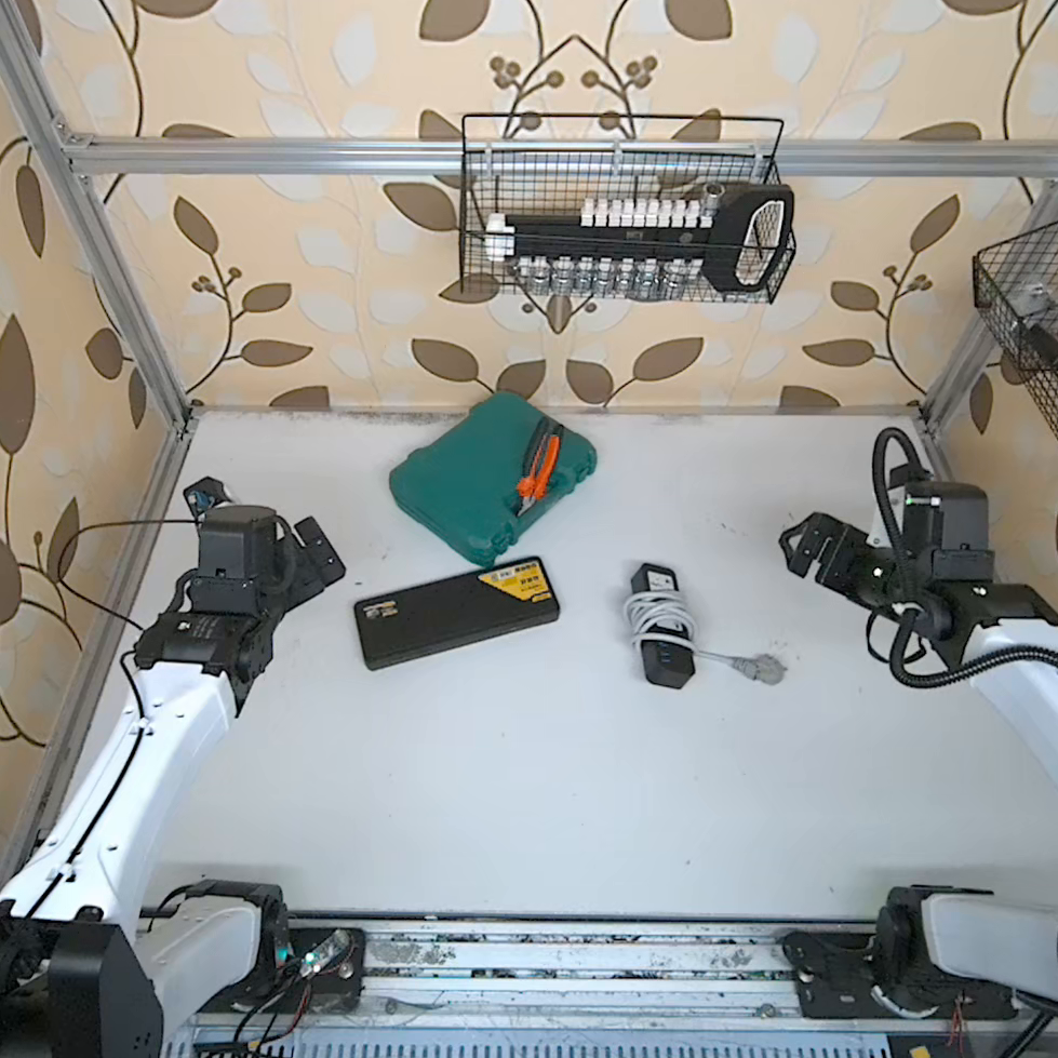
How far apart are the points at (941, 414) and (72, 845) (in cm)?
124.7
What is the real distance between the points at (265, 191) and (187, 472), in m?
0.425
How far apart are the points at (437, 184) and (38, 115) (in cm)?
45.0
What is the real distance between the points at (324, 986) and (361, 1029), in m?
0.050
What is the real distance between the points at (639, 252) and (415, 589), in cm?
48.8
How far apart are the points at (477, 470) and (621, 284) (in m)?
0.330
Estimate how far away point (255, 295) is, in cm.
111.5
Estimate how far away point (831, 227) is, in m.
1.013
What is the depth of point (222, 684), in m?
0.550
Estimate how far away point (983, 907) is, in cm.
59.1
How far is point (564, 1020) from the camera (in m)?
0.729
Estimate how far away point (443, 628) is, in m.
0.969
